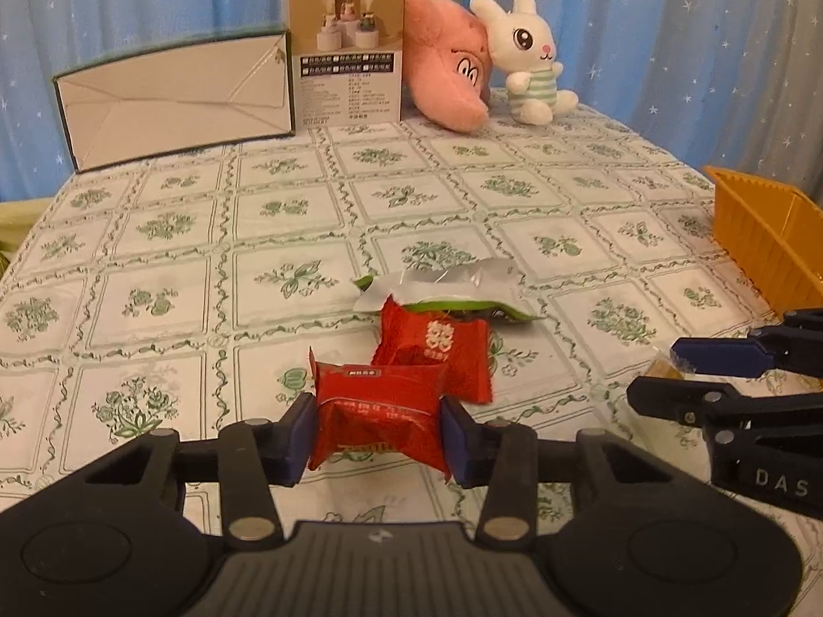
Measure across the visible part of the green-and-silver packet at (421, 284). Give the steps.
Actual size ≈ 10.5 cm
Opposite edges: (355, 280), (519, 290)
Apparent size = √((519 − 355)² + (290 − 280)²) = 164 px
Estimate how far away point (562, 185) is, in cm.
39.1
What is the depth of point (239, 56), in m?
0.392
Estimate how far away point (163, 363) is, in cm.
22.5
